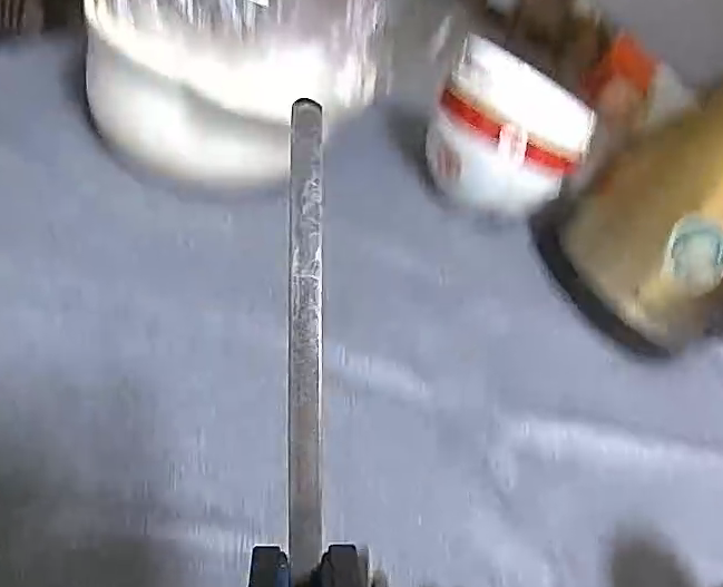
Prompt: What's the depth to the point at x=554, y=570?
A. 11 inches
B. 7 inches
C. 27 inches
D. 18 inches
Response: A. 11 inches

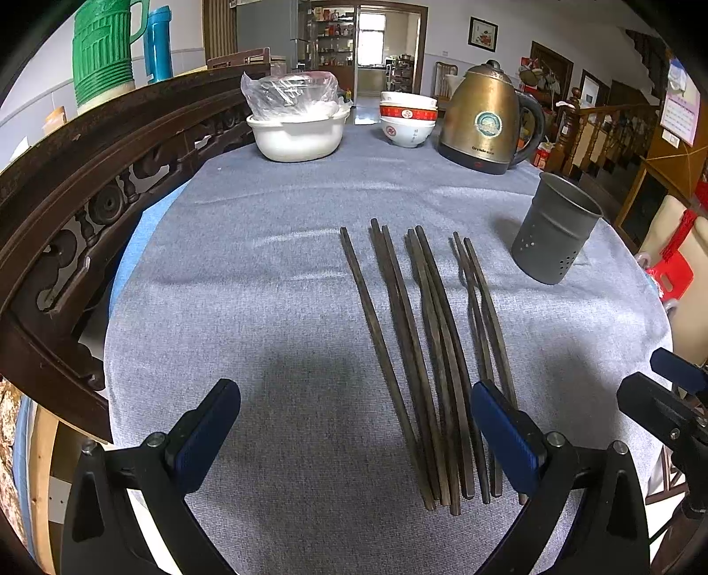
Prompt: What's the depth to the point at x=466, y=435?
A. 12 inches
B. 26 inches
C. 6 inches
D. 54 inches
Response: C. 6 inches

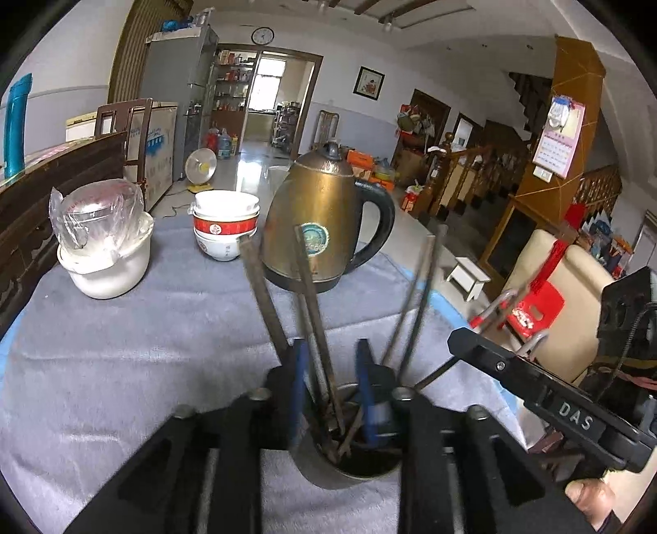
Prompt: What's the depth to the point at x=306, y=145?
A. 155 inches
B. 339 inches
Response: A. 155 inches

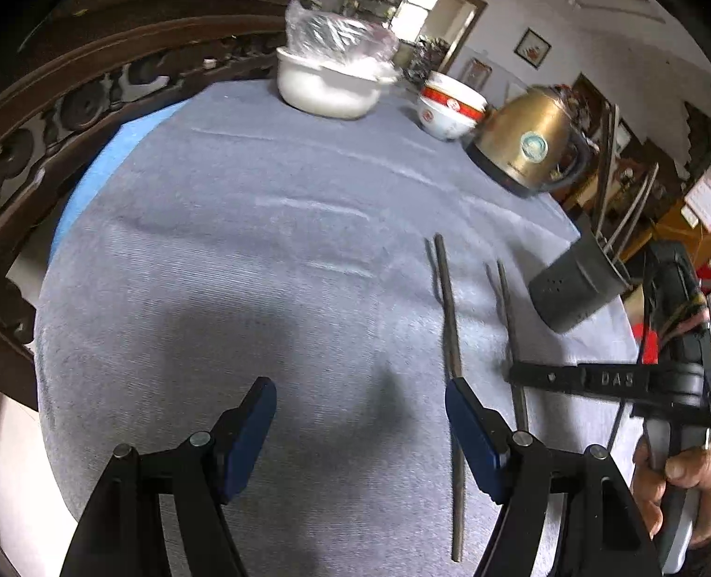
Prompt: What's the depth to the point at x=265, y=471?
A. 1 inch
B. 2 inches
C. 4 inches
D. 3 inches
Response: C. 4 inches

